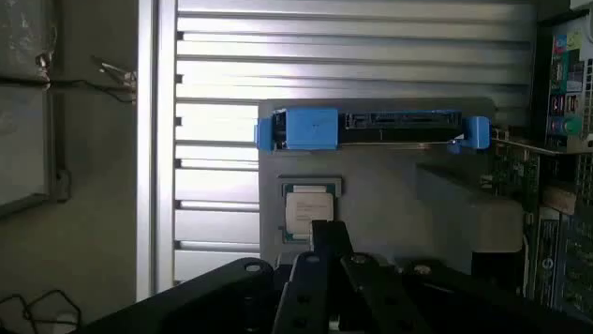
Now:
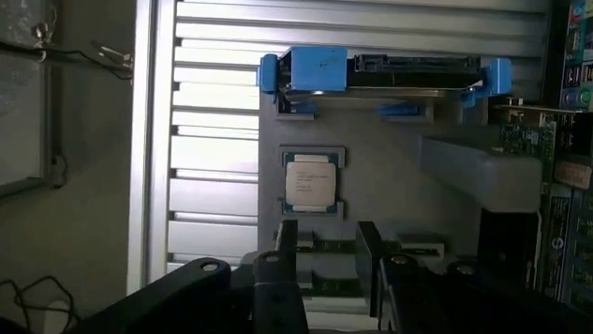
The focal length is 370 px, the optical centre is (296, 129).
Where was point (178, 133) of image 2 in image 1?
[181, 166]
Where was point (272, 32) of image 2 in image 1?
[269, 67]
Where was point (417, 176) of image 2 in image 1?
[411, 202]
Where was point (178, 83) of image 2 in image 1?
[180, 119]
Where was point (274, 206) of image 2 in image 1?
[275, 235]
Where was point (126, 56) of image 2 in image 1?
[127, 75]
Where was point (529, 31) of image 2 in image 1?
[516, 59]
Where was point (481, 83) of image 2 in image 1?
[462, 136]
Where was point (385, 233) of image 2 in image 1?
[382, 257]
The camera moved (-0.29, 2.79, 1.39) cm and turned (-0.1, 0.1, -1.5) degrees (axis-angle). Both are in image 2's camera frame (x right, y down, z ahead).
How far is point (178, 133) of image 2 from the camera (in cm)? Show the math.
In image 1: (181, 166)
Lens distortion: small
With the camera's turn undone = (181, 166) rotated by (0.1, -0.1, 1.5) degrees = (179, 162)
Disparity in y = 162 − 133 = 29 px
Pixels from centre = 162 − 129 = 33 px
Depth = (focal length × move down − pixels from centre × move ahead) ÷ disparity = (370 × 2.79 − 33 × 1.39) ÷ 29 = (1032.3 − 45.87) ÷ 29 = 986.43 ÷ 29 = 34.0 cm
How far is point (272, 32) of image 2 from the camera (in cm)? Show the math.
In image 1: (269, 67)
Lens distortion: small
With the camera's turn undone = (269, 67) rotated by (0.1, -0.1, 1.5) degrees = (270, 66)
Disparity in y = 66 − 32 = 34 px
Pixels from centre = 66 − 129 = -63 px
Depth = (focal length × move down − pixels from centre × move ahead) ÷ disparity = (370 × 2.79 − (-63) × 1.39) ÷ 34 = (1032.3 − (-87.57)) ÷ 34 = 1119.87 ÷ 34 = 32.9 cm
